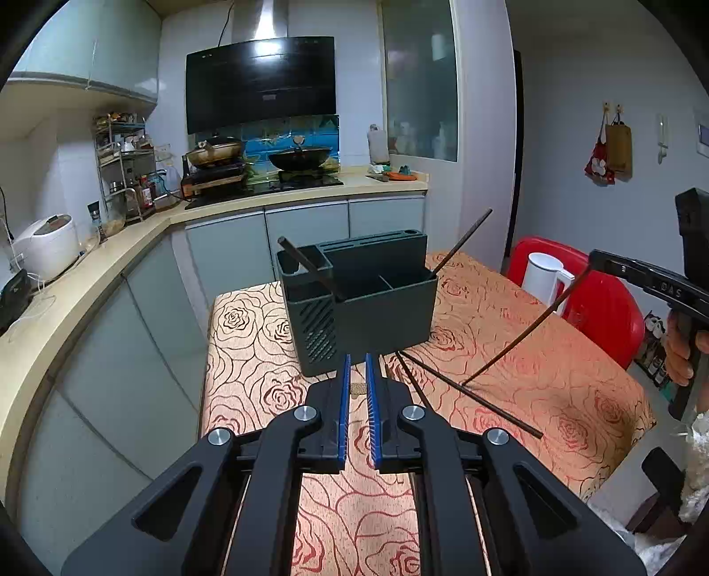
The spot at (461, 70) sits 71.2 centimeters from the camera.
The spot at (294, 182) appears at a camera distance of 125.1 centimeters.
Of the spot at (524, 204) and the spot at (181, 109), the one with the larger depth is the spot at (524, 204).
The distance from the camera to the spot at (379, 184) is 117.6 centimeters.
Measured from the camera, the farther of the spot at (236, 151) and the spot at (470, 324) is the spot at (236, 151).
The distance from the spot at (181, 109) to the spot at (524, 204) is 272.3 centimeters.
